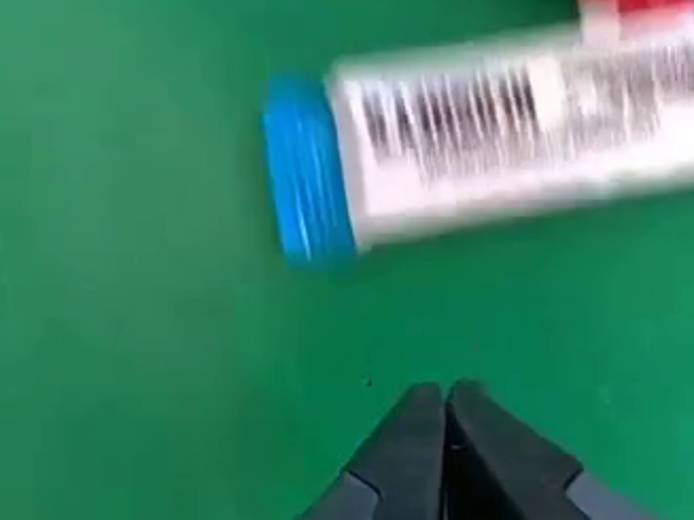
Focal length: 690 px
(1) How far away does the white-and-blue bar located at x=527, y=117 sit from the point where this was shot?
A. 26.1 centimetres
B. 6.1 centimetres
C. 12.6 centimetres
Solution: C.
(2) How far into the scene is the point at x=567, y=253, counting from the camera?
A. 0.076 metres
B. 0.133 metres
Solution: B.
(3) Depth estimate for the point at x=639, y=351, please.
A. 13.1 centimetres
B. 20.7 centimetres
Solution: A.
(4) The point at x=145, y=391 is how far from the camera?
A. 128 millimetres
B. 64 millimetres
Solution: A.
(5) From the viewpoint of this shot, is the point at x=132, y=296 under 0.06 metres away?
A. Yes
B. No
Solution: B.
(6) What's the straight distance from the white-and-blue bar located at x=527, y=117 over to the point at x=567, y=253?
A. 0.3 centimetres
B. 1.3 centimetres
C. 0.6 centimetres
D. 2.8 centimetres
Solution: D.
